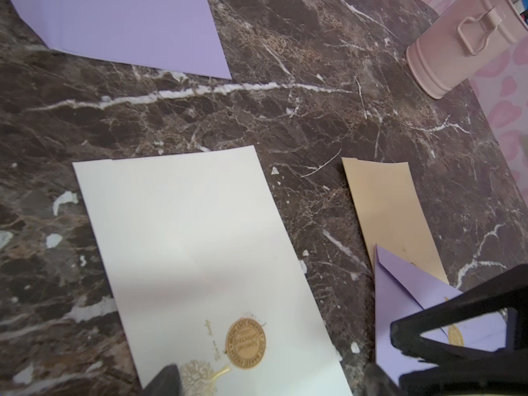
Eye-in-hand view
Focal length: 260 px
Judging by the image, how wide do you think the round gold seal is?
23 mm.
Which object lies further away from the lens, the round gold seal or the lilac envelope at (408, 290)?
The lilac envelope.
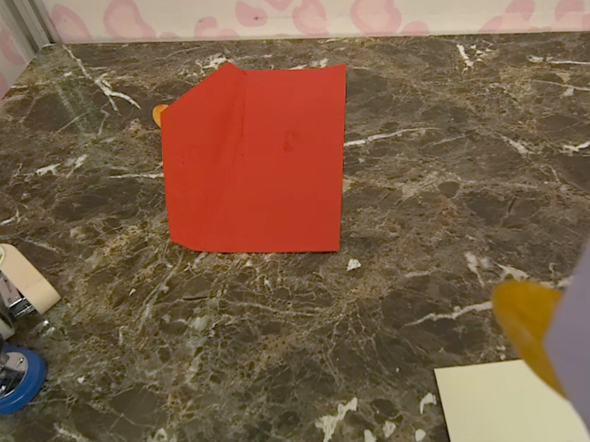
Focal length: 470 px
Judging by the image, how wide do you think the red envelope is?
145 mm.
